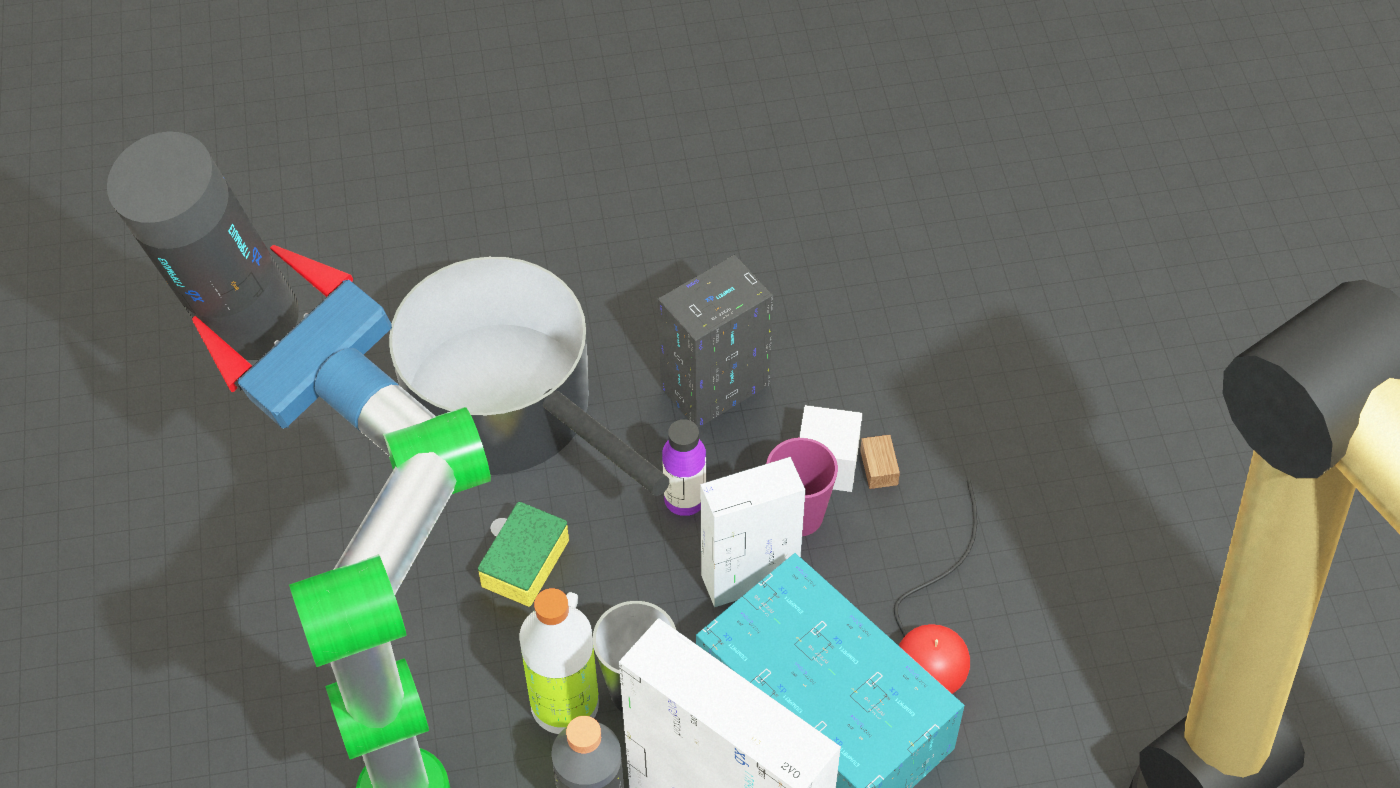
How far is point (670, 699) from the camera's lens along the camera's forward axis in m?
1.66

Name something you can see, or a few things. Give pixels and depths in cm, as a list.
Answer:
- pot (506, 362): 218.1 cm
- sponge (523, 553): 200.8 cm

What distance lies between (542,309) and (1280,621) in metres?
0.91

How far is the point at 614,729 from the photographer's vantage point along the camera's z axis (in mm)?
1941

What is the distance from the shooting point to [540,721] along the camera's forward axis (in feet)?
6.34

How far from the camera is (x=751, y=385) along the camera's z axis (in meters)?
2.14

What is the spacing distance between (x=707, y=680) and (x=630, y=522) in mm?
424

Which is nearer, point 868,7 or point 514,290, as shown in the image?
point 514,290

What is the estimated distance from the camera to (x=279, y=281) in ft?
5.89

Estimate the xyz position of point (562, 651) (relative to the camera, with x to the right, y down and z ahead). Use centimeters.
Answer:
(-12.3, 23.0, 181.7)

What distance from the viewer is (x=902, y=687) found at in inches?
73.19

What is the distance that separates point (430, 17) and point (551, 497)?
0.71 m

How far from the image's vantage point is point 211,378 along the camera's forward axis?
7.139 feet

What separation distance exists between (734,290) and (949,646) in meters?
0.41

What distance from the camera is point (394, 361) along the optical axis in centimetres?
204.6

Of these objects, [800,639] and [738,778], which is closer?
[738,778]

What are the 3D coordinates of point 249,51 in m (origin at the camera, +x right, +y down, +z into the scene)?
(-0.543, -0.413, 2.449)

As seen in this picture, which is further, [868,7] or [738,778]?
[868,7]
